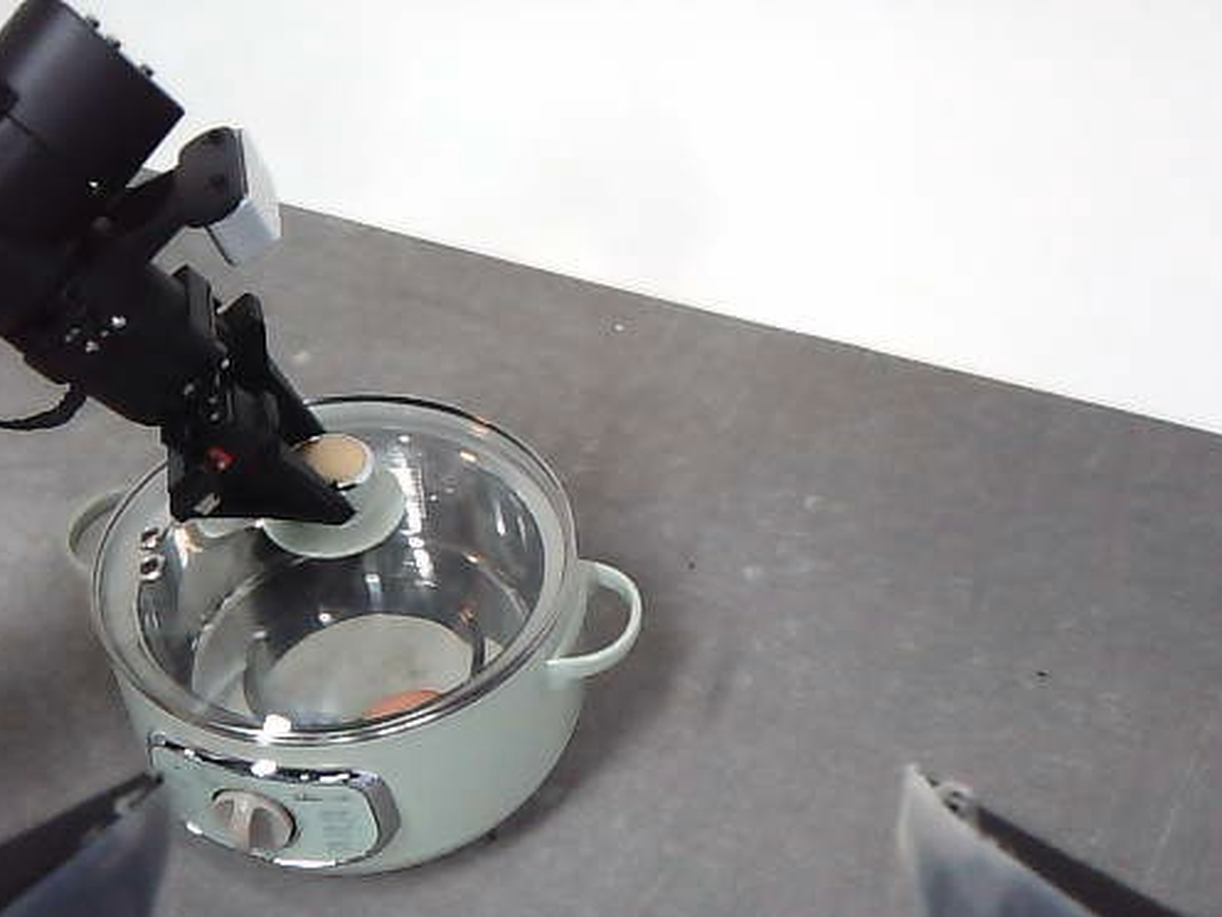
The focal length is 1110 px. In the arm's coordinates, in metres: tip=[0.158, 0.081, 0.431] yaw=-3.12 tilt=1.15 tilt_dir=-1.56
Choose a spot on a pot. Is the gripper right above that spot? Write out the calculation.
Pot: pixel (469, 767)
Where the gripper would land: below the image
Error right in the image ≈ -0.033 m
Error up in the image ≈ 0.235 m
Image right, in the arm's axes = (cos(yaw), sin(yaw)) = (cos(-3.12), sin(-3.12)) = (-1.000, -0.022)
Image up, in the arm's axes = (-sin(yaw), cos(yaw)) = (0.022, -1.000)
Move = error right × image right + error up × image up = -0.033 × (-1.000, -0.022) + 0.235 × (0.022, -1.000) = (0.038, -0.234) m
Goal = tip + move = (0.158, 0.081) + (0.038, -0.234) = (0.196, -0.153) m
Length of the move = √(0.038² + (-0.234)²) = 0.237 m
Lined up (within 0.02 m)? 0.237 ≥ 0.02, so no
